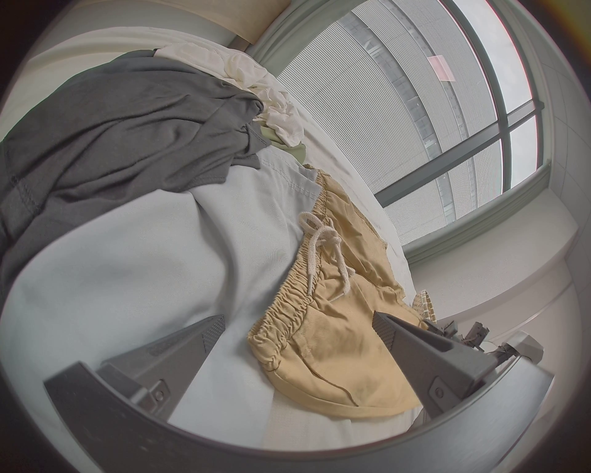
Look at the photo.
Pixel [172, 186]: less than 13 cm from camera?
Yep.
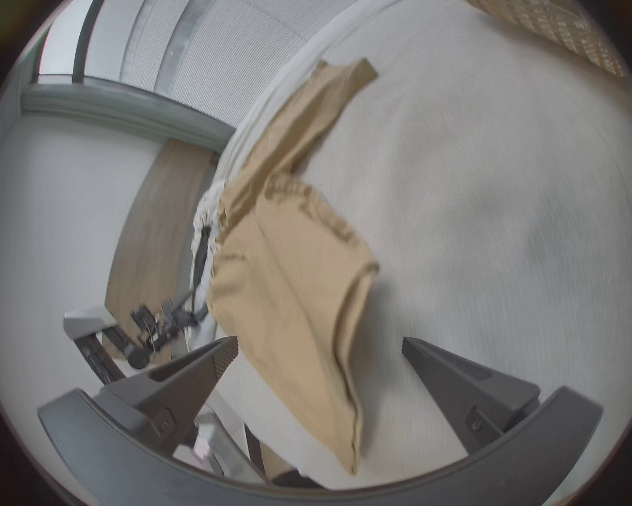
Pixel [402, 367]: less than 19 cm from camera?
Yep.
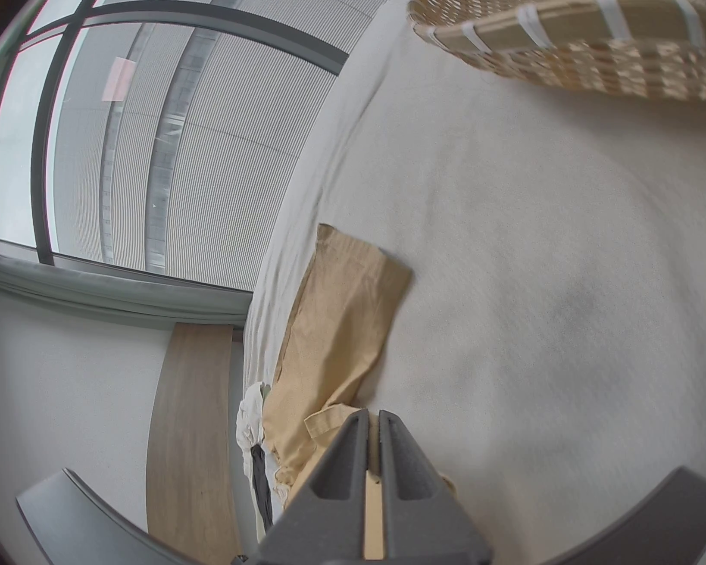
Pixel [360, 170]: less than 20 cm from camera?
Nope.
